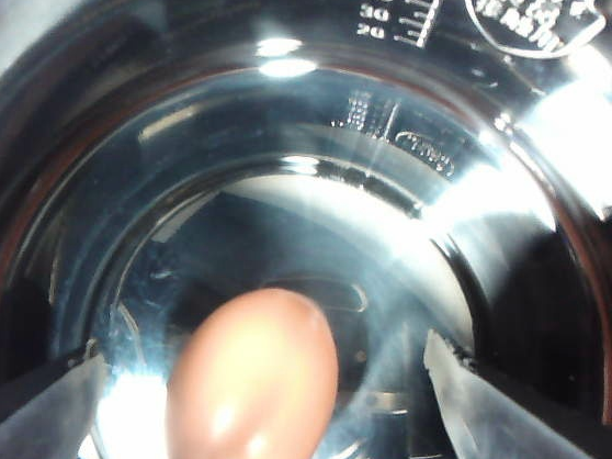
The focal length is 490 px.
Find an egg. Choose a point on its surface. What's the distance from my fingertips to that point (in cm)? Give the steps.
Where the fingertips would meet: pixel (269, 354), depth ~ 13.4 cm
Egg: pixel (251, 393), depth ~ 11.0 cm
Forward = object depth - fingertip depth = 11.0 - 13.4 = -2.4 cm
Right of the fingertips ~ -0.4 cm
Down from the fingertips ~ 0.4 cm
Total distance = sqrt(forward**2 + right**2 + down**2) = sqrt((-2.4)**2 + (-0.4)**2 + 0.4**2) = 2.5 cm
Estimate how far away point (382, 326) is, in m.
0.173
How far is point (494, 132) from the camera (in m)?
0.141
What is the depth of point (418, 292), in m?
0.174
